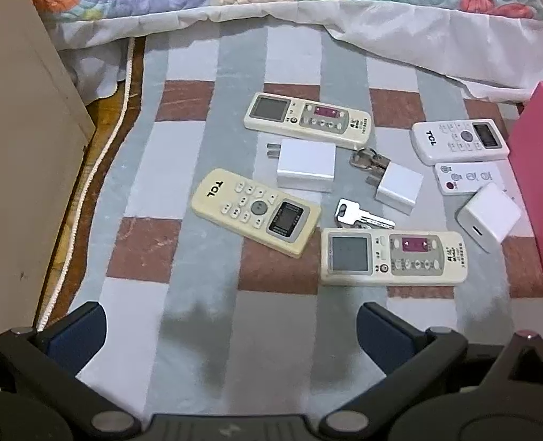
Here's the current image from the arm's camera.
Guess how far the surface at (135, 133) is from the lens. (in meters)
0.470 meters.
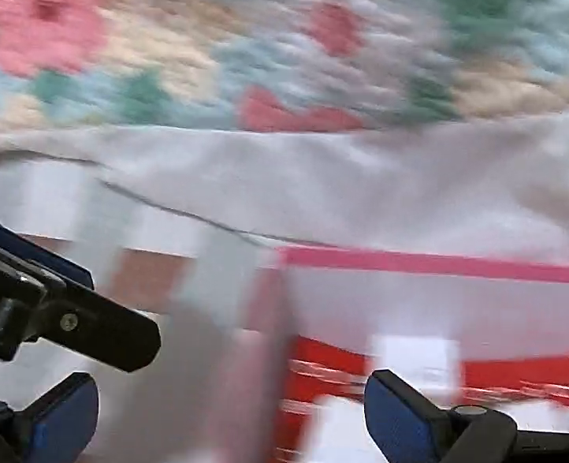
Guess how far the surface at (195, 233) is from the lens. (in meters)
0.549 meters.
